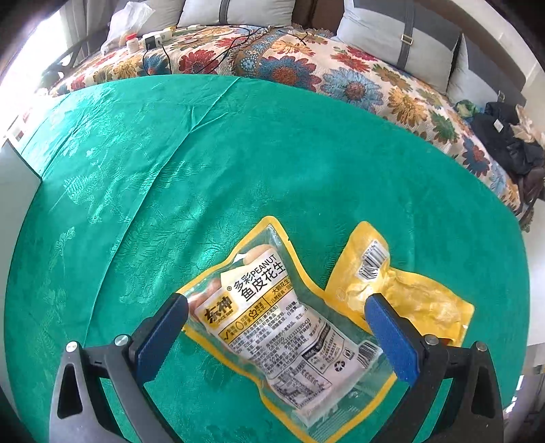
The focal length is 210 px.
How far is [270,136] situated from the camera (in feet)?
0.61

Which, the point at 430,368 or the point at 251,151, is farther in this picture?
the point at 251,151

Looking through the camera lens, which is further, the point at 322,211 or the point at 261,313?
the point at 322,211

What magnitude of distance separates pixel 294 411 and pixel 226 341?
6.3 centimetres

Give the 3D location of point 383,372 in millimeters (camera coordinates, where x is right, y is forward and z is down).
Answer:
(74, 106, 94)

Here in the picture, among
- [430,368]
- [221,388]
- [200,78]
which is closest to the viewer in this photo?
[430,368]

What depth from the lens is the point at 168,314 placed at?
0.09m

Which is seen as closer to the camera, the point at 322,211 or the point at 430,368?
the point at 430,368

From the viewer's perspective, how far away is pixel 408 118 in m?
0.42

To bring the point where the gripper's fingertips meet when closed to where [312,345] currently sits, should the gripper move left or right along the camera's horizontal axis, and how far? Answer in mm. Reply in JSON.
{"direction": "right", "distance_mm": 22}

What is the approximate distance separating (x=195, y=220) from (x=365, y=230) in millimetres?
124

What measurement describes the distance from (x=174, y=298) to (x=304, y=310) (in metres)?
0.07

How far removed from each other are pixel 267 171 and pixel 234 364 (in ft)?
0.48

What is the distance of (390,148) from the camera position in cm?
20.6

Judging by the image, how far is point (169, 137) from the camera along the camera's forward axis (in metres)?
0.18

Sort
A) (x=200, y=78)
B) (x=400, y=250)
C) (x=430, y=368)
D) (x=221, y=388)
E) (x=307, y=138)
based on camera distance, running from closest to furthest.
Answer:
(x=430, y=368)
(x=221, y=388)
(x=400, y=250)
(x=307, y=138)
(x=200, y=78)

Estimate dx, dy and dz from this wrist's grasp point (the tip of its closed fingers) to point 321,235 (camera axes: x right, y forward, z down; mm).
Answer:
(35, 25, -33)

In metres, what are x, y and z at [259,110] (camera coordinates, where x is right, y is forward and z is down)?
(-0.017, 0.201, -0.135)

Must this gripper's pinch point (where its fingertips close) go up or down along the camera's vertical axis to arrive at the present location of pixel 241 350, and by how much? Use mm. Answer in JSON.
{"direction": "down", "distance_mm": 29}

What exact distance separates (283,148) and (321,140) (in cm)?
4.3

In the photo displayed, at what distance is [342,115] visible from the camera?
215 millimetres

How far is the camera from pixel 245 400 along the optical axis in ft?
0.35

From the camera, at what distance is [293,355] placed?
0.336 ft

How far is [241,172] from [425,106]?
2.116ft

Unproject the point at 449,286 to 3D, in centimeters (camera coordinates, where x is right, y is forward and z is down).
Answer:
(17.4, 15.1, 5.3)

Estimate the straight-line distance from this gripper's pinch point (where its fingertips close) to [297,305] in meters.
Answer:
0.02

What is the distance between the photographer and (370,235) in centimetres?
13.8
